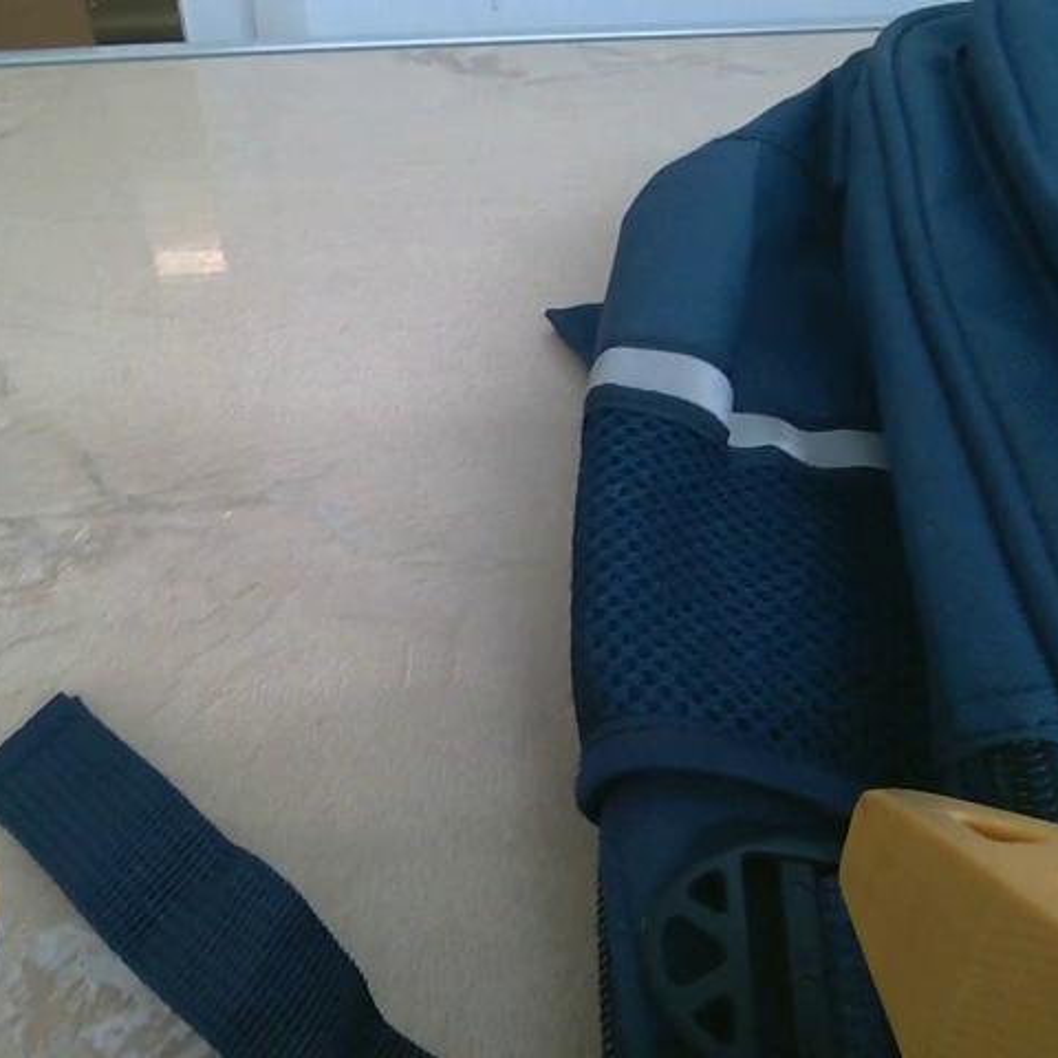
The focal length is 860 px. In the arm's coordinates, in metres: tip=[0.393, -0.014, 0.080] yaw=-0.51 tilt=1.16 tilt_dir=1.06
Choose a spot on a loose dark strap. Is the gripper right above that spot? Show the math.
Loose dark strap: pixel (170, 882)
Where the gripper would land: (408, 979)
Gap right in the image ~ -0.041 m
Gap up in the image ~ 0.015 m
Image right, in the arm's axes = (cos(yaw), sin(yaw)) = (cos(-0.51), sin(-0.51)) = (0.873, -0.488)
Image up, in the arm's axes = (-sin(yaw), cos(yaw)) = (0.488, 0.873)
Move = gap right * image right + gap up * image up = -0.041 * (0.873, -0.488) + 0.015 * (0.488, 0.873) = (-0.028, 0.033) m
Target = tip + move = (0.393, -0.014) + (-0.028, 0.033) = (0.365, 0.019) m
Distance to move = sqrt((-0.028)**2 + 0.033**2) = 0.043 m
Lined up (within 0.02 m)? 0.043 >= 0.02, so no
